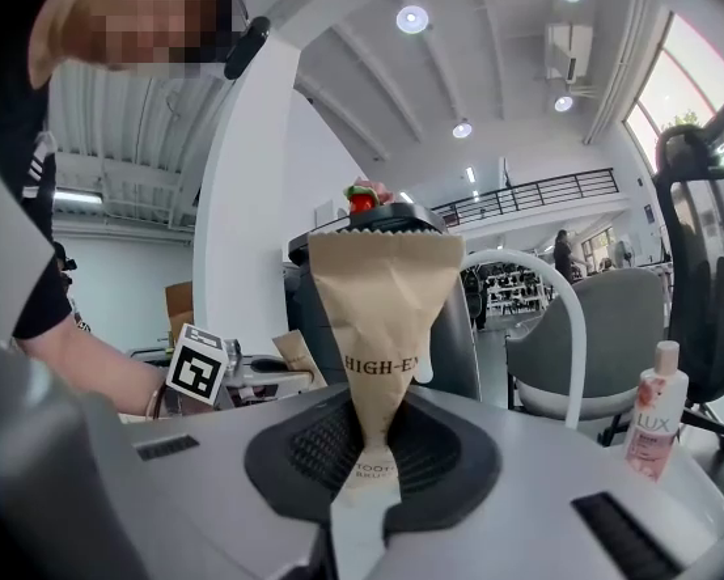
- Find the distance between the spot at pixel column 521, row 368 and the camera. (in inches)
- about 16.5 inches
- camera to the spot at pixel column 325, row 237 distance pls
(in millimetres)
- about 61 millimetres
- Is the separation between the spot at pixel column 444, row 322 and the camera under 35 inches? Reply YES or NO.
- YES
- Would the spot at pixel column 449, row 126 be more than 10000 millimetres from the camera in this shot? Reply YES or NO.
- NO
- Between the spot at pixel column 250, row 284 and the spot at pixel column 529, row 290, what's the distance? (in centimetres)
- about 600.1 centimetres
